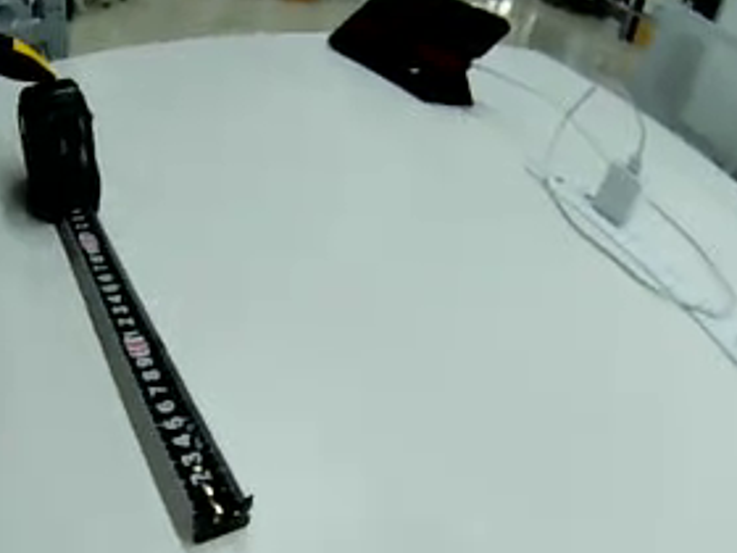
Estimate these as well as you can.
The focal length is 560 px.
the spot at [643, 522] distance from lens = 244 millimeters
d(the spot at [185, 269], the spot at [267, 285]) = 47 millimeters
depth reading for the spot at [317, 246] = 344 millimeters
